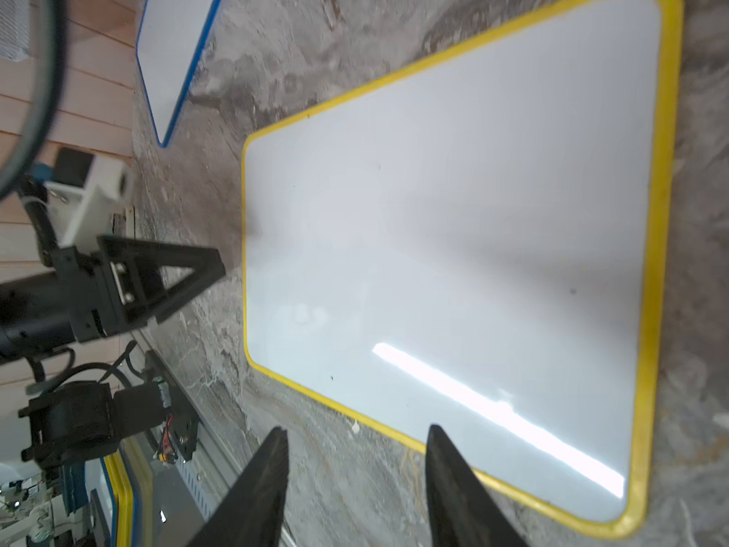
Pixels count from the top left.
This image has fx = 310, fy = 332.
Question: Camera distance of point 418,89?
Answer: Around 0.182 m

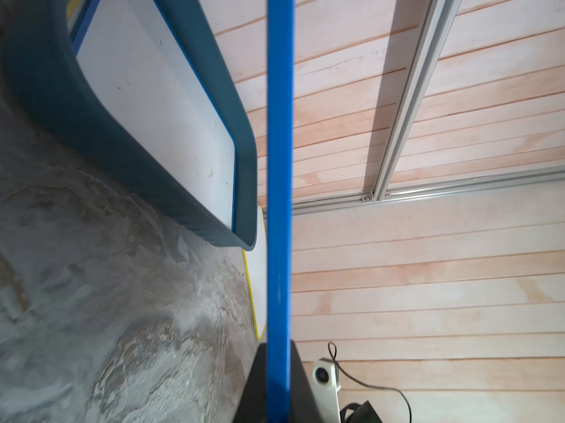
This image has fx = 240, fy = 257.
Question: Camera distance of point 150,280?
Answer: Around 0.253 m

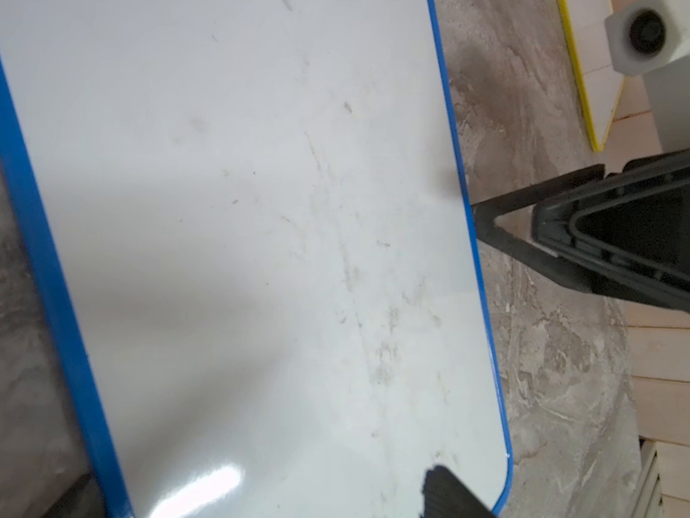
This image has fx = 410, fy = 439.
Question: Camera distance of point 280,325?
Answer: Around 0.133 m

